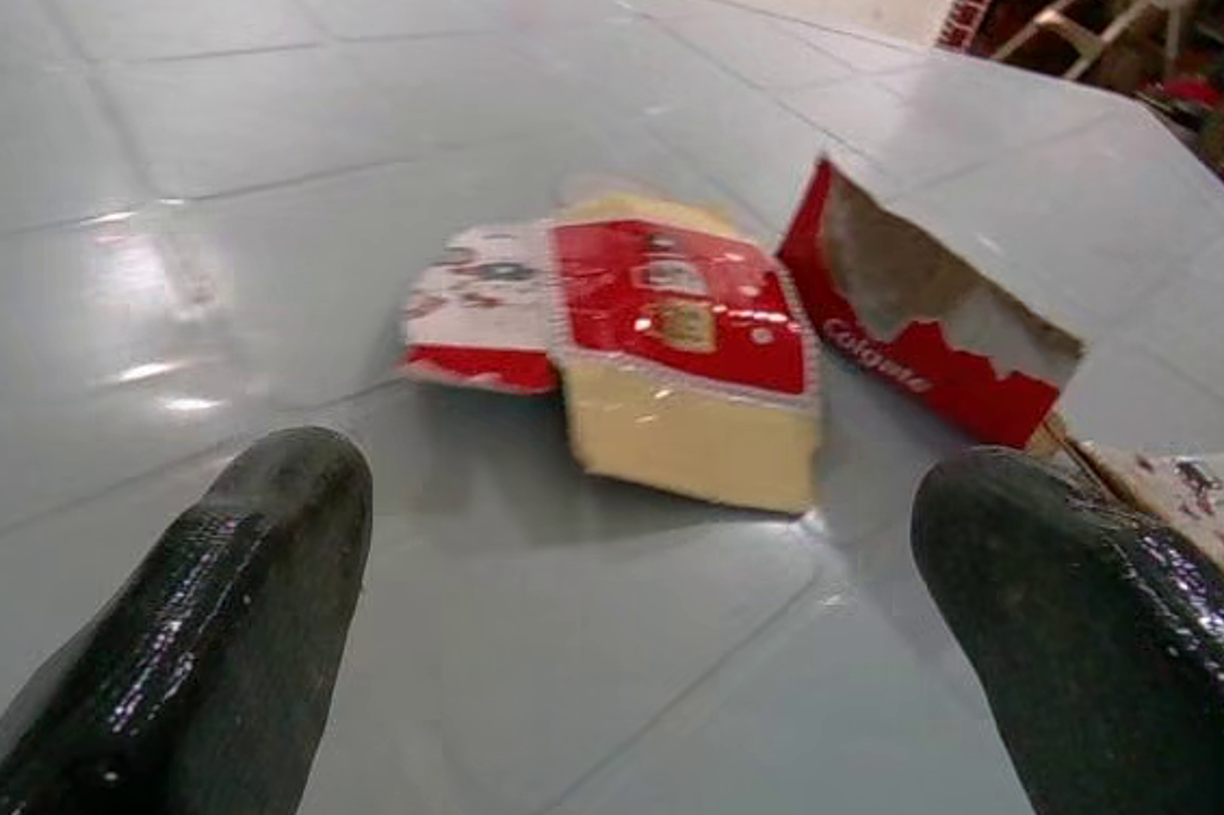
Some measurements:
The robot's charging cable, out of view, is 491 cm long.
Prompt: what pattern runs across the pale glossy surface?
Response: It has thin dark lines forming a grid of large tiles.

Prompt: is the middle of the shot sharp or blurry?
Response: It's blurry, with the print smeared too much to read clearly.

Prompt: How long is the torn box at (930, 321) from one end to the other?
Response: Approximately 100 mm.

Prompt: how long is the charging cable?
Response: The charging cable is 491 cm long.

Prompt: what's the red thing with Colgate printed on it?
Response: It's a torn piece of cardboard packaging.

